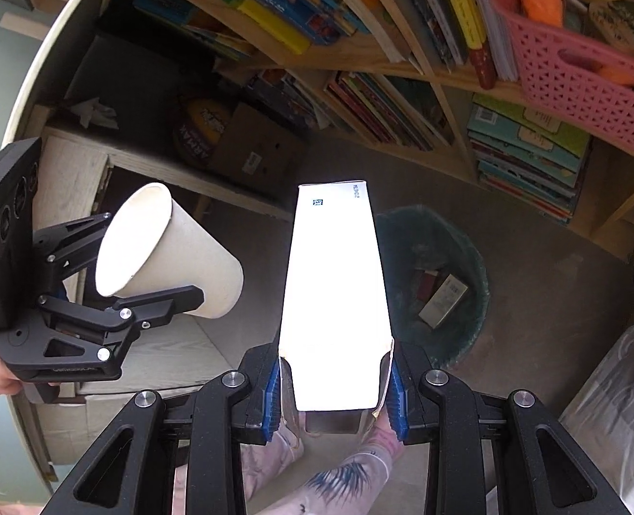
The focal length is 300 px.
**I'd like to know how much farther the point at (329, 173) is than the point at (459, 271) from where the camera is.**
Roughly 31.2 centimeters

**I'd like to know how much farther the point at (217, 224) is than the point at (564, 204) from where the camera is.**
Roughly 71.1 centimeters

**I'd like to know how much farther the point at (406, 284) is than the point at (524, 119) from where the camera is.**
Roughly 26.0 centimeters

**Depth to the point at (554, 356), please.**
Roughly 43.2 centimeters

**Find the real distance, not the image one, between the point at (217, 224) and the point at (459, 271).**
Roughly 88.7 centimeters

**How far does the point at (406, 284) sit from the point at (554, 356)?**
Roughly 36.4 centimeters

